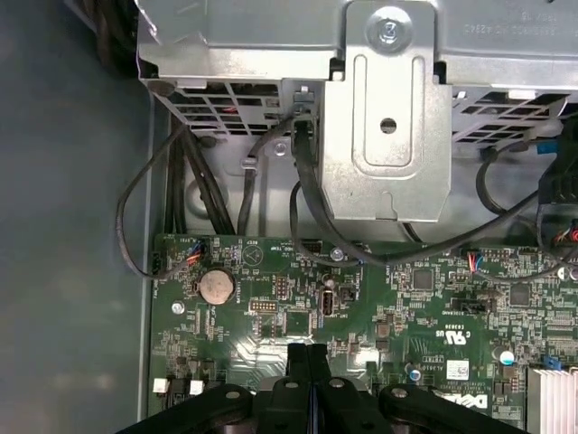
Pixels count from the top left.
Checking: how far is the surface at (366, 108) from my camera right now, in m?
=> 0.135
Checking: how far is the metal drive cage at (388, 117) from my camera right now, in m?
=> 0.135
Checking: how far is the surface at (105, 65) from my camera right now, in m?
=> 0.155
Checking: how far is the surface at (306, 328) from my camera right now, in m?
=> 0.214
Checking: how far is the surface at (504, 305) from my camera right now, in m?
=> 0.212
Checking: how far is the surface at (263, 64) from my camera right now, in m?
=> 0.139
